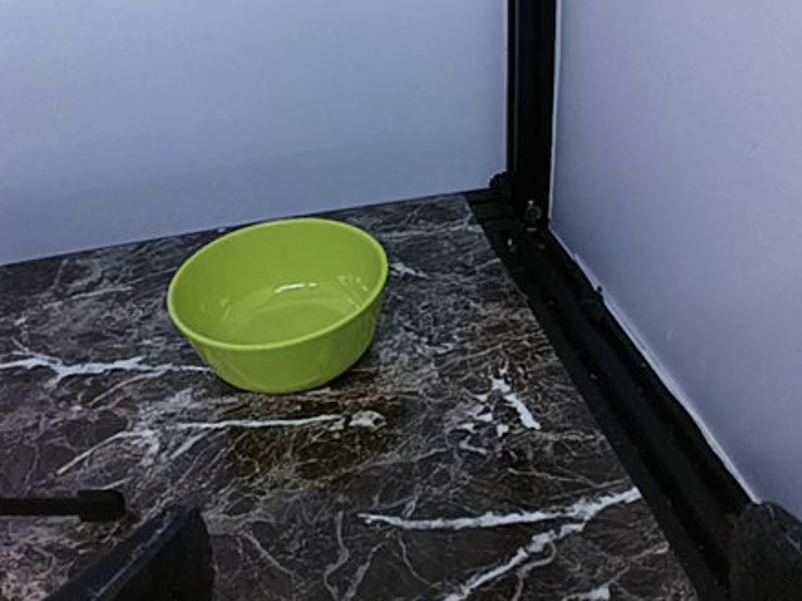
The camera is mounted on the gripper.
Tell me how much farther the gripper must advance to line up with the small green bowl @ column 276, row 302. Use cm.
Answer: 22.6 cm.
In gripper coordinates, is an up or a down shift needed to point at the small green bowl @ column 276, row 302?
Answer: Down.
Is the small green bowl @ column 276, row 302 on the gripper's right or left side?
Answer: Left.
